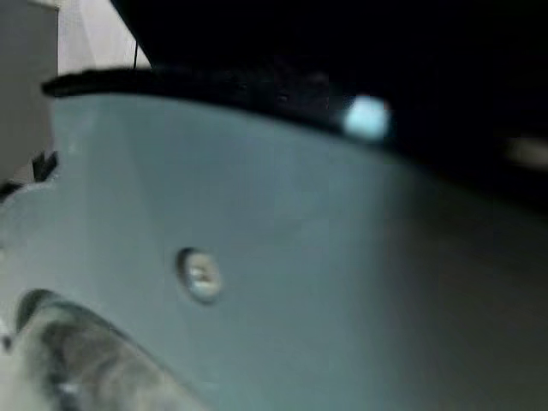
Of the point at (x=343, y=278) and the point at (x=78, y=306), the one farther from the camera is the point at (x=78, y=306).
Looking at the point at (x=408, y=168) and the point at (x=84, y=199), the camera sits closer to the point at (x=408, y=168).
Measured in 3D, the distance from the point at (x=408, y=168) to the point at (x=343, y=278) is 0.033 m.
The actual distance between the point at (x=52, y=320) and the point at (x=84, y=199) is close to 0.058 m.
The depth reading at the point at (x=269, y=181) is 0.078 m.
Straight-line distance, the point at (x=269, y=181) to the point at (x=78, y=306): 0.108 m.
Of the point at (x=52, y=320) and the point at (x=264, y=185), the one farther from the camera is the point at (x=52, y=320).
